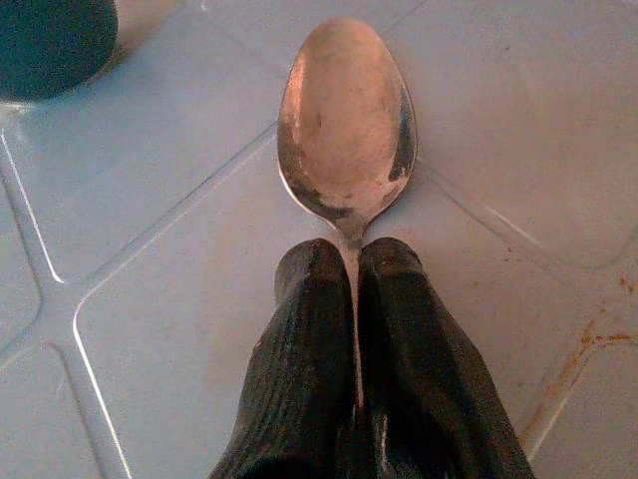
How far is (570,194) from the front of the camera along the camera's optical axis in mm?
113

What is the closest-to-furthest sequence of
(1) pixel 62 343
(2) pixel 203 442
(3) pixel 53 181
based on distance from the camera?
1. (2) pixel 203 442
2. (1) pixel 62 343
3. (3) pixel 53 181

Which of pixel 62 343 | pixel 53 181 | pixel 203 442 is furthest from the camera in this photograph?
pixel 53 181

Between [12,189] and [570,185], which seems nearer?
[570,185]

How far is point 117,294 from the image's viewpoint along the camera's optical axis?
4.56 inches

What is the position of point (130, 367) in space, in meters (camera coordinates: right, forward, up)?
(-0.049, 0.103, -0.034)

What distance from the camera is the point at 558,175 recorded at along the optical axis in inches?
4.58

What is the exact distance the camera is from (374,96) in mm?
120

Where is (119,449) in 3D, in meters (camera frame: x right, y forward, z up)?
(-0.046, 0.092, -0.049)

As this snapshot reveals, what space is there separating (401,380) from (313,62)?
0.322 feet

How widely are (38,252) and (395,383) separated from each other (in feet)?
0.409

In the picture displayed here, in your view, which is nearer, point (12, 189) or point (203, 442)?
point (203, 442)

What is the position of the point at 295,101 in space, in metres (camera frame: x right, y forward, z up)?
(-0.007, 0.121, 0.040)

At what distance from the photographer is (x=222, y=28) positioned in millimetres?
168

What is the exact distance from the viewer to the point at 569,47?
0.449ft

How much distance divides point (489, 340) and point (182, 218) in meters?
0.094

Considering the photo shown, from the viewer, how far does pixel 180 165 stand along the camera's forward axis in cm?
13.6

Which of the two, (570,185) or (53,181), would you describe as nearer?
(570,185)

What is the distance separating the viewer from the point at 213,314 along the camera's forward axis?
0.350 ft

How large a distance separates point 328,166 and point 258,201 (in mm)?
24

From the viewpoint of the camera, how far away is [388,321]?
0.067 metres

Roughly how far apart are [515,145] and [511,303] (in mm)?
50

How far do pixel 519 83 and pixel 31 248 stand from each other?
0.558 ft
